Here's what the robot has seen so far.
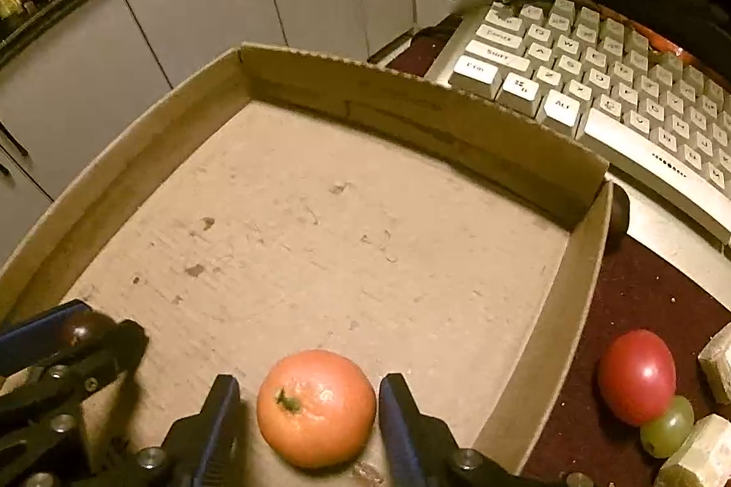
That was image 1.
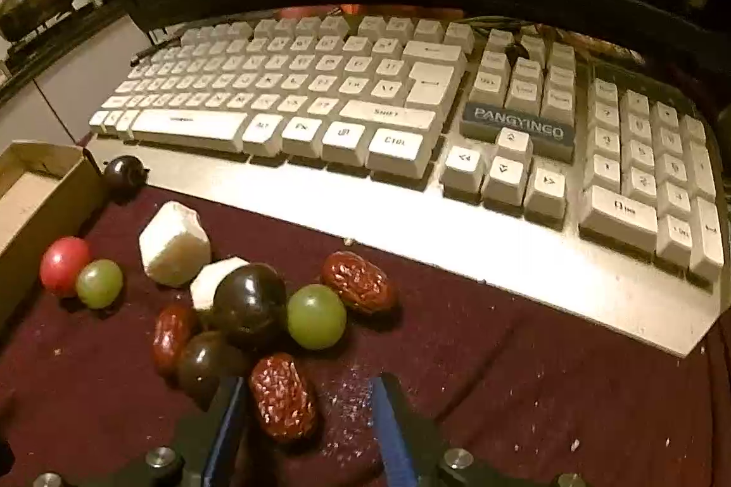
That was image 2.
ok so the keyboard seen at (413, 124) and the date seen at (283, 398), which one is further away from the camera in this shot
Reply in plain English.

Of the two, the keyboard seen at (413, 124) and the date seen at (283, 398), the farther is the keyboard.

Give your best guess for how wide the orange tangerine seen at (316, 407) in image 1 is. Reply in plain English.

The breadth of the orange tangerine seen at (316, 407) in image 1 is about 1.3 inches.

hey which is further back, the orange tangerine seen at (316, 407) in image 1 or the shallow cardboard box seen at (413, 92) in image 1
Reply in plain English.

Of the orange tangerine seen at (316, 407) in image 1 and the shallow cardboard box seen at (413, 92) in image 1, the one farther from the camera is the shallow cardboard box.

